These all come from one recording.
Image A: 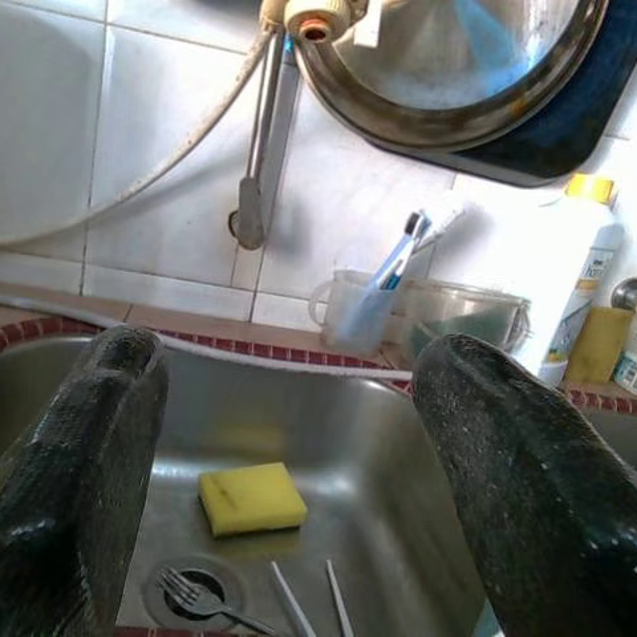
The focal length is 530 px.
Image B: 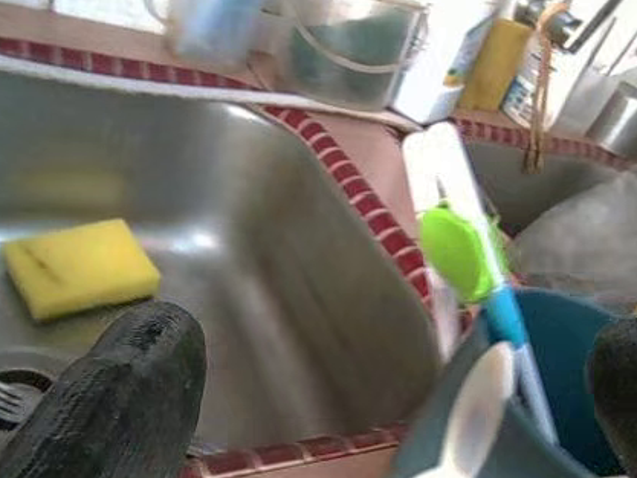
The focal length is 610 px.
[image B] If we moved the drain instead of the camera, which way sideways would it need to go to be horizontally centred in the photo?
Right
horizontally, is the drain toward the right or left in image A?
Left
